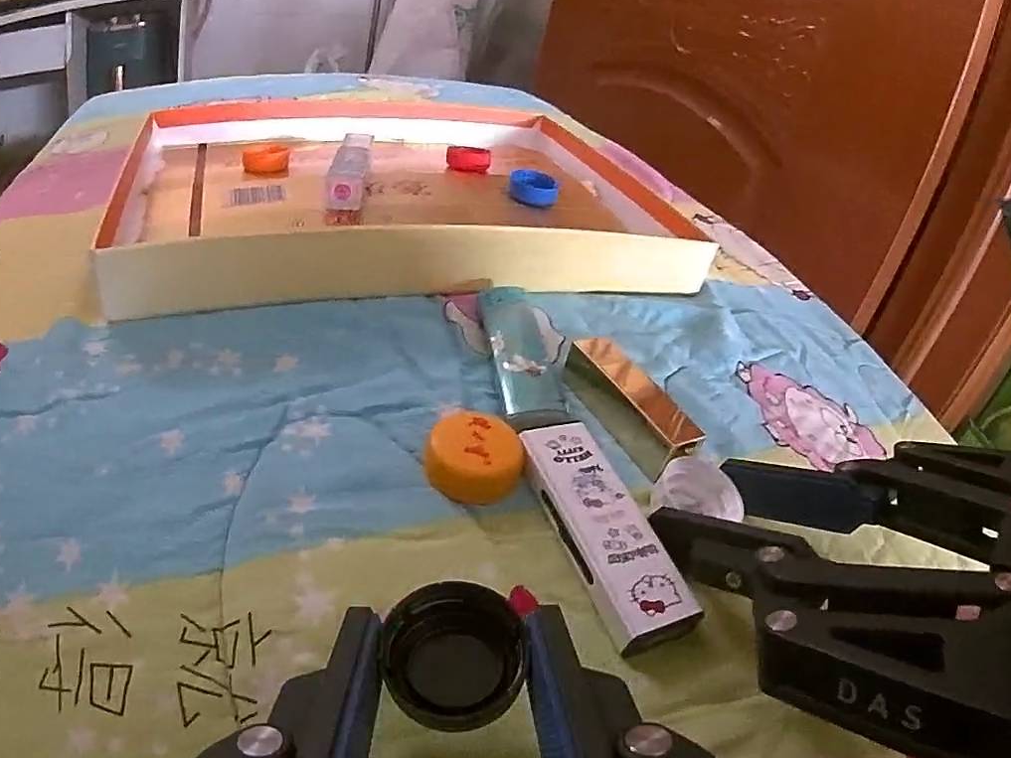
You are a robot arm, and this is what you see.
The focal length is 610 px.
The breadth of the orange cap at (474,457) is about 31 millimetres.
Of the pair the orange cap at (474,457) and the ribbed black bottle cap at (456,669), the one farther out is the orange cap.
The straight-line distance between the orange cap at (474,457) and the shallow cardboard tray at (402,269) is 107 millimetres.
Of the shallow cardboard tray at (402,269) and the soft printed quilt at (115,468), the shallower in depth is the soft printed quilt.
